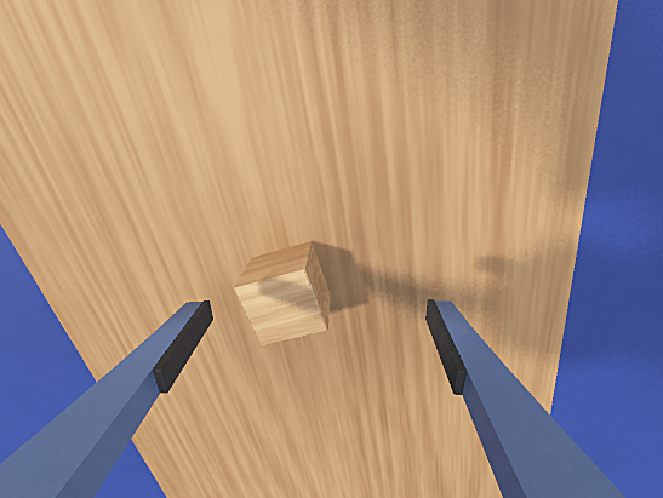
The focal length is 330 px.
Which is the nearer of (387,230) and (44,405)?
(387,230)

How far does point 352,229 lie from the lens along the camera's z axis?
0.159m

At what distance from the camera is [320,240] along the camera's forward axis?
0.532 feet

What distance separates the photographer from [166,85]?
13.7cm

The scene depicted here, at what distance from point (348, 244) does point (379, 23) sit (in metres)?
0.092

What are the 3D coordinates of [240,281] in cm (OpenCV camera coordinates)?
(-3.9, 1.4, 14.2)

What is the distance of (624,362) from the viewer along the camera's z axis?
188mm

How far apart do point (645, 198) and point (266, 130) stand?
177mm

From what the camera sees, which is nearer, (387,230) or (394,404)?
(387,230)

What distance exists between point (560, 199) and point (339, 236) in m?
0.105

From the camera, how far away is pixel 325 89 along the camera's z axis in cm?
13.5

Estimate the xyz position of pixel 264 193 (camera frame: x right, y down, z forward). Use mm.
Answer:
(-31, -26, 154)

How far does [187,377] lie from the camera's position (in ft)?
0.660

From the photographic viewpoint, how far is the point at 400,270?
0.168 m

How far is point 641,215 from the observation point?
153mm

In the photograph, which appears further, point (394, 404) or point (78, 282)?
point (394, 404)

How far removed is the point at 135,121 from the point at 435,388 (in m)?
0.213
